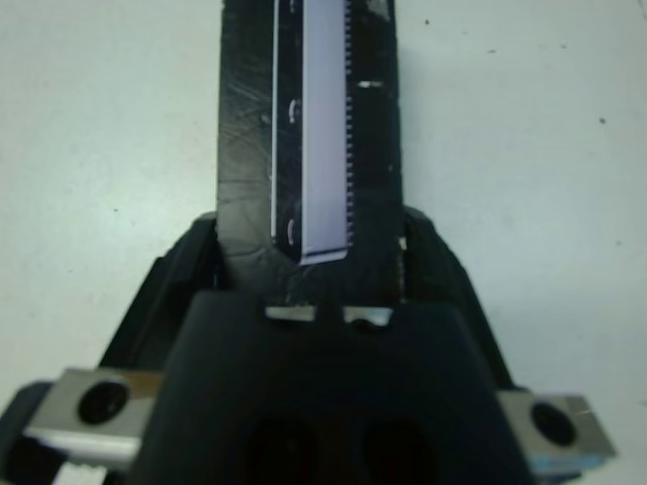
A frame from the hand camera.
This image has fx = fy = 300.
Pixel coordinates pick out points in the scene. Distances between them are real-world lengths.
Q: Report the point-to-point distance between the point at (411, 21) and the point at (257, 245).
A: The distance is about 12.5 cm.
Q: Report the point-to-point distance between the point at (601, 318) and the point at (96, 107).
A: The distance is about 23.2 cm.
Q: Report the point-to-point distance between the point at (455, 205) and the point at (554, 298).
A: The distance is about 5.8 cm.
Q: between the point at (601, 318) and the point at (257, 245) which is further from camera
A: The point at (601, 318) is the farther one.
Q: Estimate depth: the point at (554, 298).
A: Somewhere near 12.5 cm.
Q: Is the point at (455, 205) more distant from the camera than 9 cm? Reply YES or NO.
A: YES.
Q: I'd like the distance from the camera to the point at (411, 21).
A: It's roughly 13.3 cm from the lens.
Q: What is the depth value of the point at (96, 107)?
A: It's about 12.2 cm away.
